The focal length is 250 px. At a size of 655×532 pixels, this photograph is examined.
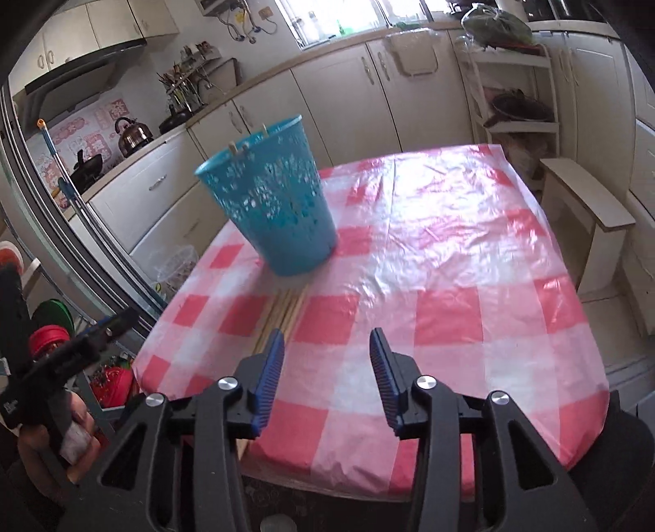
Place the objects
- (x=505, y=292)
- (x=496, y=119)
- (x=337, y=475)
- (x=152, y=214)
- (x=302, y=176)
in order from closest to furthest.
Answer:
(x=337, y=475) → (x=505, y=292) → (x=302, y=176) → (x=496, y=119) → (x=152, y=214)

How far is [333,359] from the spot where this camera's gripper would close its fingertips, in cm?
7.7

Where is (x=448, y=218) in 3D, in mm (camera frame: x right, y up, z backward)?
(141, 65, -266)

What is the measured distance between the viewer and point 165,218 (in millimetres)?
1091

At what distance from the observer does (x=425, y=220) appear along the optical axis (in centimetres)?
28.0

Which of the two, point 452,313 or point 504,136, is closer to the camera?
point 452,313

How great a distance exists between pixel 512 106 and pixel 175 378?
4.177ft

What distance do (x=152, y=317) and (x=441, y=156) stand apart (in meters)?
0.775

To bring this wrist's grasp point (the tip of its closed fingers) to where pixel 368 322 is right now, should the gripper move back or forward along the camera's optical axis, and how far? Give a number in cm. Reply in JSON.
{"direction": "forward", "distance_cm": 8.3}

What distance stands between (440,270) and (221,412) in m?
0.214

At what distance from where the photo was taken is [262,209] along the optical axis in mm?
229

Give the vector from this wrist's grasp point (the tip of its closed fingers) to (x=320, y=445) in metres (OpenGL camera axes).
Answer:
(-0.006, -0.083, -0.018)

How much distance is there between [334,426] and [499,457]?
13.3cm

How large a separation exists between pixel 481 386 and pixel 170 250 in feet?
4.107

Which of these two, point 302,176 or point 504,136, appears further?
point 504,136

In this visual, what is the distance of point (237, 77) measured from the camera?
127.6 centimetres

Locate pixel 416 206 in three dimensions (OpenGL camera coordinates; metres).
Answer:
(0.116, 0.088, -0.305)

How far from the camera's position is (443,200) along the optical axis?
292 millimetres

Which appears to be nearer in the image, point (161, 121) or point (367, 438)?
point (367, 438)

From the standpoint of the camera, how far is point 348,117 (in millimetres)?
1015

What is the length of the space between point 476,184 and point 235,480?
38.1cm

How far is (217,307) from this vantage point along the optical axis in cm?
30.7

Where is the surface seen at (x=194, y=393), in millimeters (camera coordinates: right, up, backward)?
(-138, -124, -215)

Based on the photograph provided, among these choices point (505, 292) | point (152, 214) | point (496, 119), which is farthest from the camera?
point (152, 214)

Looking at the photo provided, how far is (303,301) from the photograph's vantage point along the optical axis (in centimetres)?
26.2

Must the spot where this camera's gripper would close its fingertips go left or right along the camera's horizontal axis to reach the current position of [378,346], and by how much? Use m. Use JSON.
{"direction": "right", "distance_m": 0.021}

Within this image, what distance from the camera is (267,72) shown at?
2.937ft
